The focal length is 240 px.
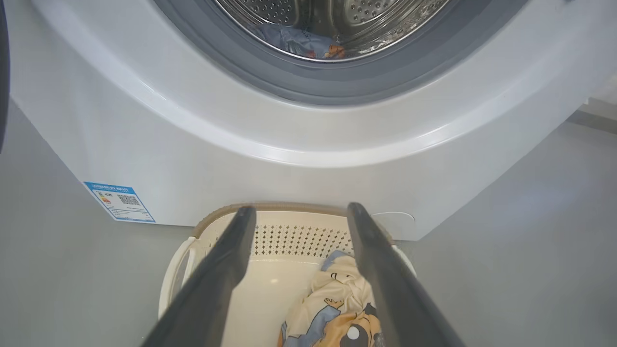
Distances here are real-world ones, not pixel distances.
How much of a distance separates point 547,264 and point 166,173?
0.817m

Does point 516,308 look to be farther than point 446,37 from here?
Yes

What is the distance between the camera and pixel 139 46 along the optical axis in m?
0.195

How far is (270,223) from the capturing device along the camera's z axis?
14.60 inches

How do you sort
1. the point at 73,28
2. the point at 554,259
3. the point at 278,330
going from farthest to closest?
the point at 554,259 > the point at 278,330 > the point at 73,28

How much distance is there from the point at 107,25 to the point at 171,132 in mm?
104

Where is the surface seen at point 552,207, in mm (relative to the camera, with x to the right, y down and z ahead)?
(725, 114, 678)

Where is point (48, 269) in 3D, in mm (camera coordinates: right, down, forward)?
(-398, 155, 347)

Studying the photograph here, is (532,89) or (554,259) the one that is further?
(554,259)

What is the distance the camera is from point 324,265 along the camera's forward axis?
40.9 cm

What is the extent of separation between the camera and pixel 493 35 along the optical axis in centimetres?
19.9

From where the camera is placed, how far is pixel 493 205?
0.634 meters

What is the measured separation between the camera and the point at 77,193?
1.415 ft

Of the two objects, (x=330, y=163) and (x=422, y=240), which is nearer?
(x=330, y=163)

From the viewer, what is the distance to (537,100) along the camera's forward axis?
0.230 meters

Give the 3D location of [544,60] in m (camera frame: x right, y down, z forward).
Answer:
(0.218, -0.100, 0.208)

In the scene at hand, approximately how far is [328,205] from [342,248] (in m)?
0.100

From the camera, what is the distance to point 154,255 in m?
0.394

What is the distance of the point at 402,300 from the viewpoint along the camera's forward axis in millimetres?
66

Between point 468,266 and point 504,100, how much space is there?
0.404 metres

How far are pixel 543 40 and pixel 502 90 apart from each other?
0.051 m

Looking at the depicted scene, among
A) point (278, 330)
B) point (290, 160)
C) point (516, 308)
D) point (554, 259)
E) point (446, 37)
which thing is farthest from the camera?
point (554, 259)

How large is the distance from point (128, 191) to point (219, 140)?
0.176 m
